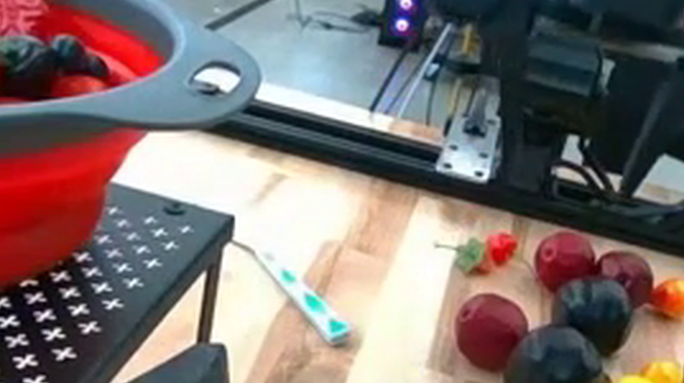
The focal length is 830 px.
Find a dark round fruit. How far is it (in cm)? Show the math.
Position in the image: (493, 328)
Edges: (468, 358), (505, 300)
Span in pixels = sqrt((505 - 468)^2 + (358 - 300)^2) = 69 px
True span: about 3.6 cm
Depth = focal length * true span / span in pixels = 830 * 3.6 / 69 = 43.3 cm
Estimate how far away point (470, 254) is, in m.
0.517
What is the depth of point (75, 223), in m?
0.264
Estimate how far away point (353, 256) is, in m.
0.492
